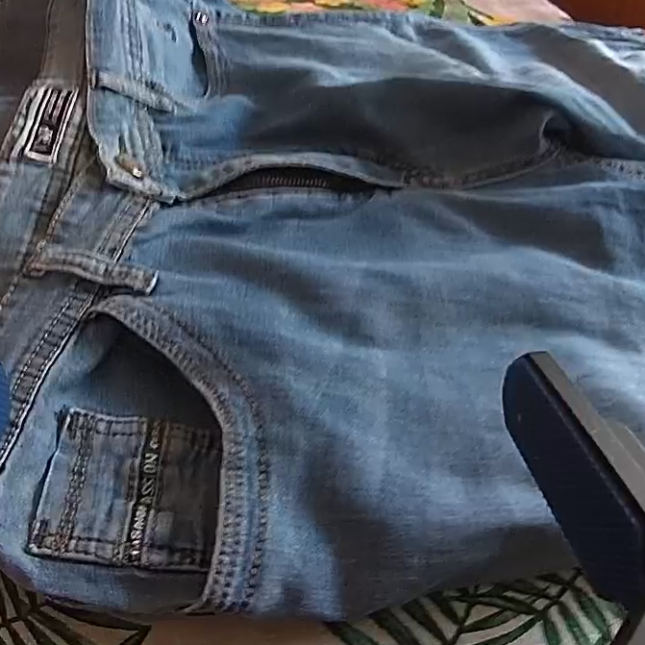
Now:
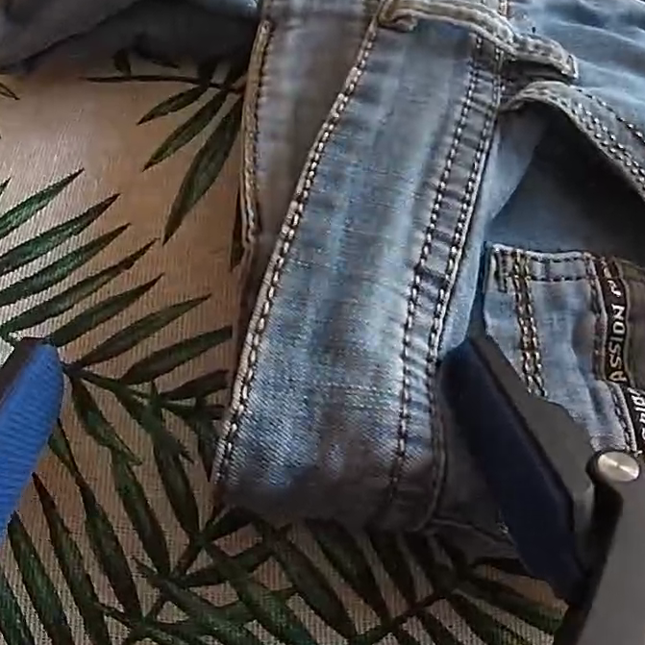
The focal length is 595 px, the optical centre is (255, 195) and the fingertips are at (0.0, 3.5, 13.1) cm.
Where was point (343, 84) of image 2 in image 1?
out of view
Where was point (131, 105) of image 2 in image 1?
out of view
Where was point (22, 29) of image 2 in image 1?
out of view
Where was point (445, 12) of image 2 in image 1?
[57, 262]
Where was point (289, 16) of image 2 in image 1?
out of view
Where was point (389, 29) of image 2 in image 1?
[26, 277]
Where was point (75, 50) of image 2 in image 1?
out of view
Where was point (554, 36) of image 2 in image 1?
[162, 258]
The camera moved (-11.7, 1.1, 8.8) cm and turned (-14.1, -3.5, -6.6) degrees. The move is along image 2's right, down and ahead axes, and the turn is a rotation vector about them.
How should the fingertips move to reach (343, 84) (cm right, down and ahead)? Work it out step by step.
In image 1: out of view, so can't triangulate
Depth: about 14.3 cm
Right of the camera = (x - centre x) * depth / focal length = (343 - 255) * 14.3 / 595 = 2.1 cm
Down from the camera = (y - centre y) * depth / focal length = (84 - 195) * 14.3 / 595 = -2.7 cm
Offset = (right, down, depth) - fingertips = (2.1, -2.7, 14.3) - (0.0, 3.5, 13.1) = (2.1, -6.2, 1.2) cm
Between the fingers? no
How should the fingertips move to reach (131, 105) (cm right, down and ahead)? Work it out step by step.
In image 1: out of view, so can't triangulate
Depth: about 17.3 cm
Right of the camera = (x - centre x) * depth / focal length = (131 - 255) * 17.3 / 595 = -3.6 cm
Down from the camera = (y - centre y) * depth / focal length = (105 - 195) * 17.3 / 595 = -2.6 cm
Offset = (right, down, depth) - fingertips = (-3.6, -2.6, 17.3) - (0.0, 3.5, 13.1) = (-3.6, -6.1, 4.2) cm
Between the fingers? no
